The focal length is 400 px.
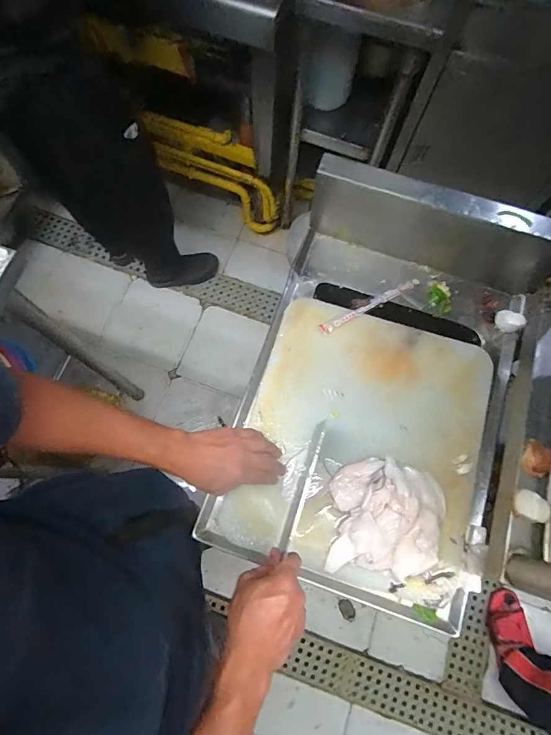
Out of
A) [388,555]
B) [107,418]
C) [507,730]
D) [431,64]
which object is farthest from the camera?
[507,730]

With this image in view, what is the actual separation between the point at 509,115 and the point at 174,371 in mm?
1255

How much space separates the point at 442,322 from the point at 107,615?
62.3cm

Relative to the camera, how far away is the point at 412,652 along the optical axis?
1.188 metres

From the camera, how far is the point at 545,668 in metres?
1.041

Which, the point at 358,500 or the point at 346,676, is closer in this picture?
the point at 358,500

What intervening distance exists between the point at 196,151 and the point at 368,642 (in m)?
1.593

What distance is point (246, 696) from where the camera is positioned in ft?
1.226

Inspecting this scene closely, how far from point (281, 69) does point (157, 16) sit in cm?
30.5

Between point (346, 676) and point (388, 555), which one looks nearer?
point (388, 555)

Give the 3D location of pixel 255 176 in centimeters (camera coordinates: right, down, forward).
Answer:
(-6.6, -62.1, 129.5)

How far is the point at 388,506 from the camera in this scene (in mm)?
548

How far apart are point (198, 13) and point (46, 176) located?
739mm

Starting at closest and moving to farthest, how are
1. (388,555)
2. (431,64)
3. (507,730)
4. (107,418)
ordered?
(107,418)
(388,555)
(431,64)
(507,730)

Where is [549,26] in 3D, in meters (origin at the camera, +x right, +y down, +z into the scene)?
(0.614, -0.764, 0.891)

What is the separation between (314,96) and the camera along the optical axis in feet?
3.597

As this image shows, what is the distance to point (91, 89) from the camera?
1072 mm

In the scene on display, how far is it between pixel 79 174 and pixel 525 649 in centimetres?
198.9

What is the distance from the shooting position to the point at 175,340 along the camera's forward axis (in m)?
1.441

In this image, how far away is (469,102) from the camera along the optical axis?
3.542 ft

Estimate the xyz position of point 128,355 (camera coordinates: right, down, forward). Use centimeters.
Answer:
(-52.2, -4.3, 141.3)

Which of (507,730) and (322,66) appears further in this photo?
(507,730)

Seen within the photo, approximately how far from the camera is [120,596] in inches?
15.46
